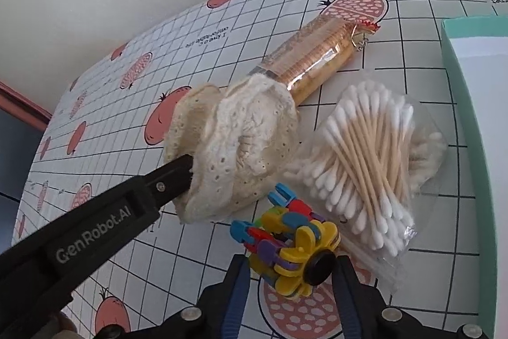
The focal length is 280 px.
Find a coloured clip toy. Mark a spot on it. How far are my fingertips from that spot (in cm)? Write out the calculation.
Where the fingertips would meet: pixel (288, 265), depth: about 12.9 cm
Coloured clip toy: pixel (291, 245), depth: about 10.9 cm
Forward = object depth - fingertip depth = 10.9 - 12.9 = -2.0 cm
Right of the fingertips: about 0.1 cm
Down from the fingertips: about -1.4 cm
Total distance = sqrt(forward^2 + right^2 + down^2) = sqrt((-2.0)^2 + 0.1^2 + (-1.4)^2) = 2.4 cm
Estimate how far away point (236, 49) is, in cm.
23.9
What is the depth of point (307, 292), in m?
0.112
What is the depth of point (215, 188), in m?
0.133
